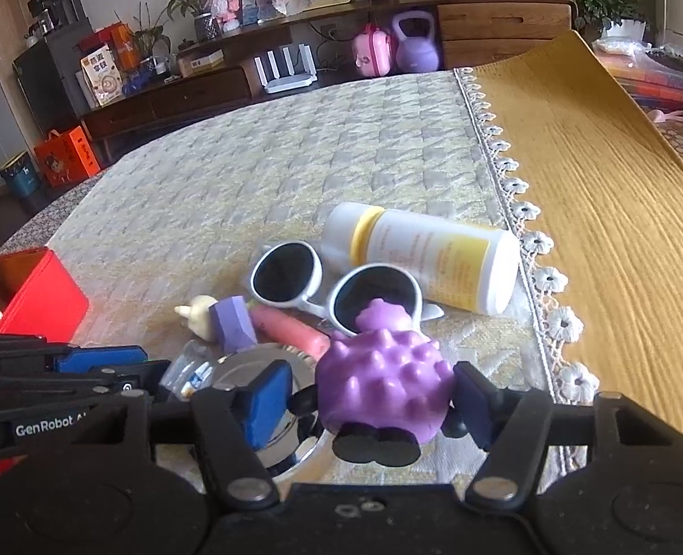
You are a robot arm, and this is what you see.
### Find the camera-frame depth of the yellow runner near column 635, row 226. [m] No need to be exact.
0.24m

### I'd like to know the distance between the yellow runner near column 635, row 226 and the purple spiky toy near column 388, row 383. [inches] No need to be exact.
9in

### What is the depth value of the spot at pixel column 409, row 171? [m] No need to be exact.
0.34m

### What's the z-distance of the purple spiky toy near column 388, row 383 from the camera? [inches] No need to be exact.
5in

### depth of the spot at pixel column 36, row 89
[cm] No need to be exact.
187cm

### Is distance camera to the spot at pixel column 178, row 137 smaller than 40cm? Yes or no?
no

